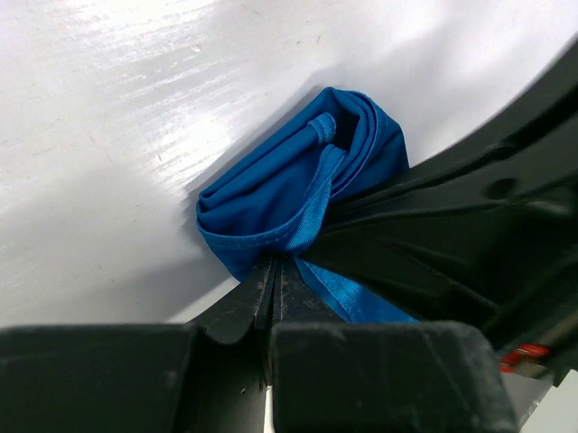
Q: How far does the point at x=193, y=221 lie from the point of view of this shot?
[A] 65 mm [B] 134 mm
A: B
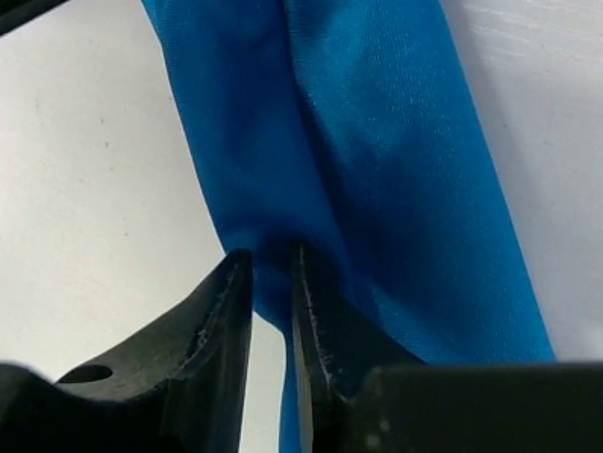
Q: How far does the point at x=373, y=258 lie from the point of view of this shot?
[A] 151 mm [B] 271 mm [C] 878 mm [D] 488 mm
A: A
